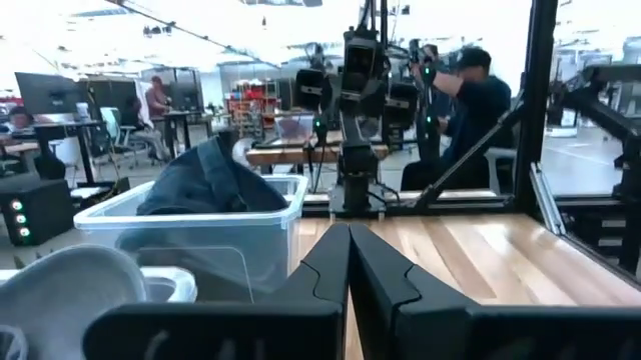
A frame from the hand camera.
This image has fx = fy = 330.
sensor-to-point (286, 15) distance ... 401.7 centimeters
more remote of point (177, 69) and point (386, 105) ... point (177, 69)
point (305, 287) depth (from camera) ... 6.3 centimeters
